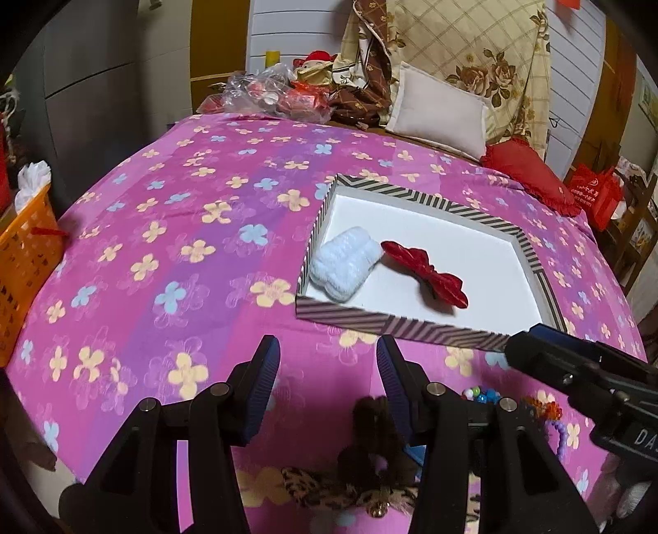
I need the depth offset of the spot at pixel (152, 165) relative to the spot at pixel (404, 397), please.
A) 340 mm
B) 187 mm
A)
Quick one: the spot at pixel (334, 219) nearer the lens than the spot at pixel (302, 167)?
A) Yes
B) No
A)
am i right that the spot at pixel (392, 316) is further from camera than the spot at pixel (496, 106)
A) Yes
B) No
B)
